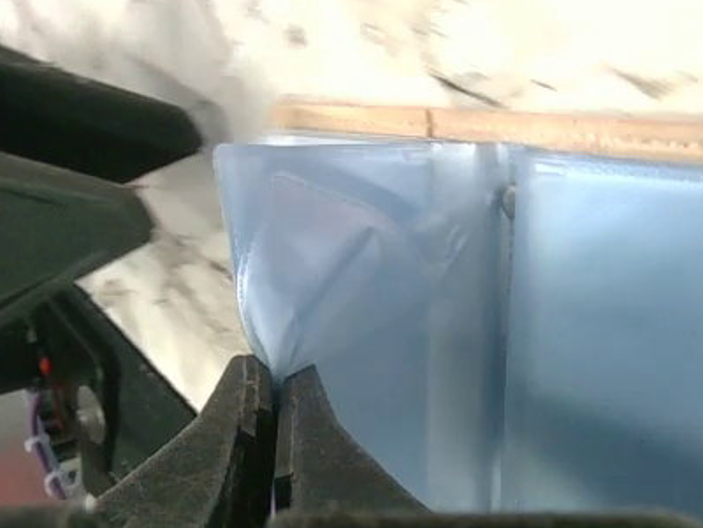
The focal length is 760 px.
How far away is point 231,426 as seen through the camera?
103mm

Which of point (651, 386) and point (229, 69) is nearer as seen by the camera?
point (651, 386)

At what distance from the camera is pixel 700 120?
120 millimetres

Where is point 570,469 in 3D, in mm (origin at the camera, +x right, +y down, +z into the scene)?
(39, 37, 139)

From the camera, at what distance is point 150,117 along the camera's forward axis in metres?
0.21

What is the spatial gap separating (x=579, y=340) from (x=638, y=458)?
2.1 cm

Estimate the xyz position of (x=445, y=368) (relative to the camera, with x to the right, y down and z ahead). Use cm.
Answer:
(1.7, 2.0, 14.4)

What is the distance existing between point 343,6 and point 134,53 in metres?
0.12

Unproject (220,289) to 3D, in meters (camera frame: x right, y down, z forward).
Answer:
(-0.044, 0.009, 0.251)

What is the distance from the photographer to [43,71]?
0.20 metres

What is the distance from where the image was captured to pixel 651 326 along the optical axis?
122 mm

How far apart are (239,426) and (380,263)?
45 millimetres

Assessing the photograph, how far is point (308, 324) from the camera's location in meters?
0.13

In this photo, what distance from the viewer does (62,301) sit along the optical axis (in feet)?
1.25

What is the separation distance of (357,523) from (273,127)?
184 mm

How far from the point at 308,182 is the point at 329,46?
5.8 centimetres

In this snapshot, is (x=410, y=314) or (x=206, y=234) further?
(x=206, y=234)

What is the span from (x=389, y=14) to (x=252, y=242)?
65 millimetres

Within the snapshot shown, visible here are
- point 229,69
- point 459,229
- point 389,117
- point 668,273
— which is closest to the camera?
point 668,273

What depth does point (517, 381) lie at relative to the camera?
14.3 cm

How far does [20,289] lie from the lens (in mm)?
179

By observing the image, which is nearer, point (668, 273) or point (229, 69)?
point (668, 273)

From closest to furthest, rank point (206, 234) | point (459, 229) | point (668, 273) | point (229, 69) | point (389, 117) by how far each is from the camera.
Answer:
point (668, 273)
point (459, 229)
point (389, 117)
point (229, 69)
point (206, 234)
